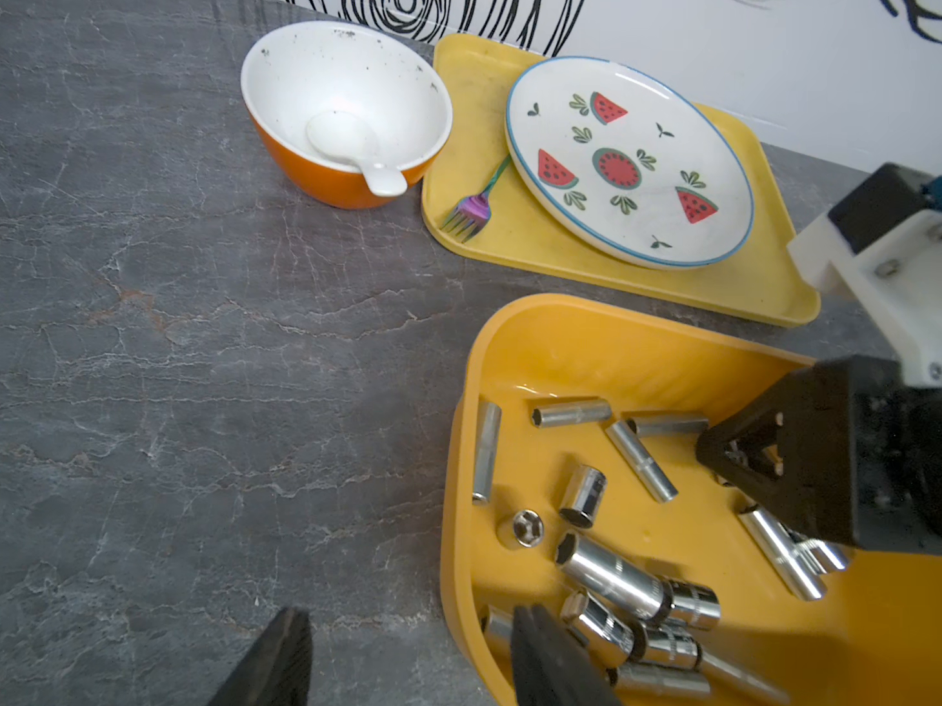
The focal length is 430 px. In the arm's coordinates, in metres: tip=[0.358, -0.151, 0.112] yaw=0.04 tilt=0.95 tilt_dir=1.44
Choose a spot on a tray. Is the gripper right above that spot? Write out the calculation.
Tray: pixel (533, 255)
Where the gripper would land: (354, 618)
Gap right in the image ≈ 0.109 m
Gap up in the image ≈ 0.205 m
Image right, in the arm's axes = (cos(yaw), sin(yaw)) = (cos(0.04), sin(0.04)) = (0.999, 0.040)
Image up, in the arm's axes = (-sin(yaw), cos(yaw)) = (-0.040, 0.999)
Move = gap right · image right + gap up · image up = 0.109 · (0.999, 0.040) + 0.205 · (-0.040, 0.999) = (0.101, 0.209) m
New position = tip + move = (0.358, -0.151) + (0.101, 0.209) = (0.459, 0.058) m
Distance to move = √(0.101² + 0.209²) = 0.232 m
Lined up (within 0.02 m)? 0.232 ≥ 0.02, so no
